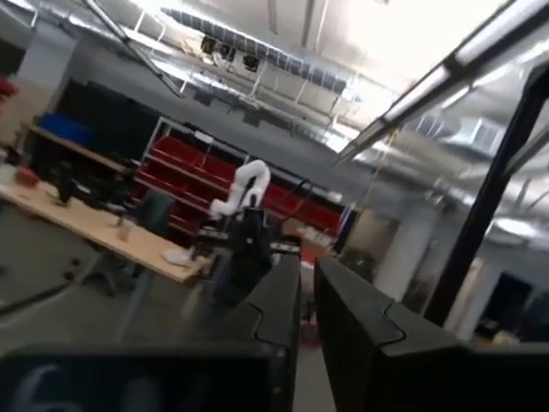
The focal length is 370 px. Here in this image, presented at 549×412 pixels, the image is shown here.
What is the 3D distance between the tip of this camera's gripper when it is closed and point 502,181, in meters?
0.758

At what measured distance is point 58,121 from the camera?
3547mm

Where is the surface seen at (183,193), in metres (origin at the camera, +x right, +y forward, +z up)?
(-0.928, 3.787, 0.121)

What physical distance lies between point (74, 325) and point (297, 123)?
116.42 inches

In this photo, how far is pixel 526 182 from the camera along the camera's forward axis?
3.574m

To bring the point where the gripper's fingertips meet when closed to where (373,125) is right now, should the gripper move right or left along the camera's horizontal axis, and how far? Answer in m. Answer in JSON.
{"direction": "right", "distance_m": 0.808}

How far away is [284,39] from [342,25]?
66.1cm

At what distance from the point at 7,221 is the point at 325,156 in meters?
3.344

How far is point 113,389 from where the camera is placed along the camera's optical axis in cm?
3.5

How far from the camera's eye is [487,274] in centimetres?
423.1

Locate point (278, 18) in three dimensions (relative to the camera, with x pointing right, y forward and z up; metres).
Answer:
(0.034, 3.161, 1.596)

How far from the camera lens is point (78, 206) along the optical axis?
92.65 inches

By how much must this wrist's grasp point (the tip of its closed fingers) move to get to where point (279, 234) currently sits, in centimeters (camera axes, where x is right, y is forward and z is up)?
(-0.1, 55.4, -3.0)

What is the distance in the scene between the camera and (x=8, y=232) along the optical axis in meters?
3.305

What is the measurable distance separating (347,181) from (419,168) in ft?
2.691

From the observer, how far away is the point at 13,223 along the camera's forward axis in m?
3.546

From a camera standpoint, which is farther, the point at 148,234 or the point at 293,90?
the point at 293,90

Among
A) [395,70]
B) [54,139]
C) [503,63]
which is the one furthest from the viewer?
[54,139]

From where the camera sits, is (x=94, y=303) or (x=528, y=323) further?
(x=528, y=323)

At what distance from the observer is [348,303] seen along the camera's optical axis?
0.242 ft

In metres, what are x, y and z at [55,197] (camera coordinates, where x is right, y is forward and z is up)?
(-1.399, 2.354, 0.054)

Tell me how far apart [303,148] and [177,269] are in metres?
2.699

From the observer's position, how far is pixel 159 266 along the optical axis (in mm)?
1906

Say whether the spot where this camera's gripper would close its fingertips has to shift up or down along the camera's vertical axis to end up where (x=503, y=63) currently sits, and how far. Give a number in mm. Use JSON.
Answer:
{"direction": "up", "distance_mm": 608}

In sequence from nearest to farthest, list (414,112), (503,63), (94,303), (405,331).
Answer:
(405,331), (503,63), (414,112), (94,303)

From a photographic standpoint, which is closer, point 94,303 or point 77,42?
point 94,303

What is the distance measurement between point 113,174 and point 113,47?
1703mm
